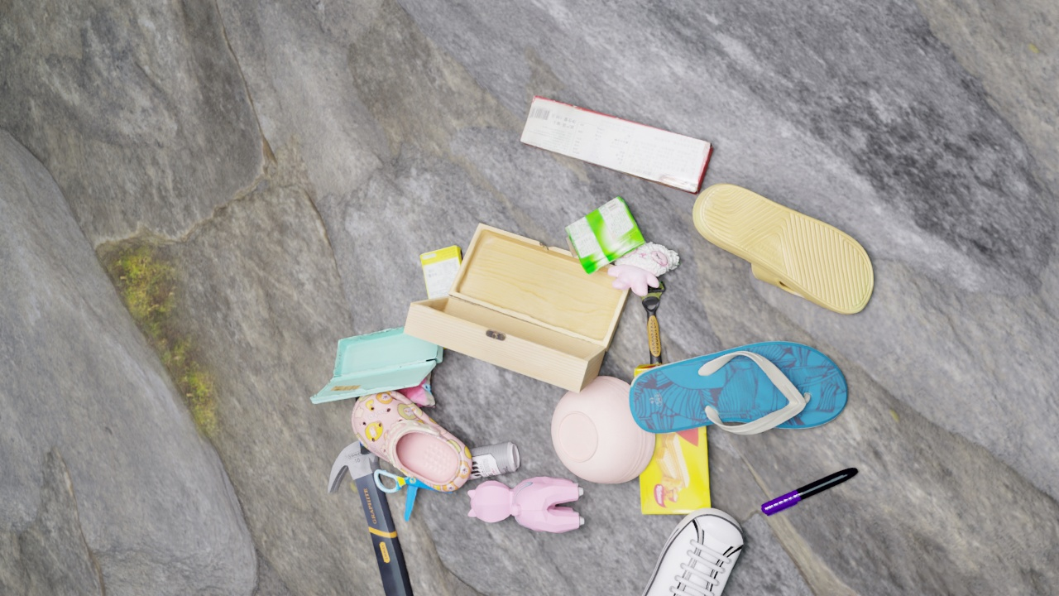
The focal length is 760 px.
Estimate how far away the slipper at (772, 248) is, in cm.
101.3
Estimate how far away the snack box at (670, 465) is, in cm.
103.2
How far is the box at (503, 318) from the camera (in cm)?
105.8
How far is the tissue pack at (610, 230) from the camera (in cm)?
107.2
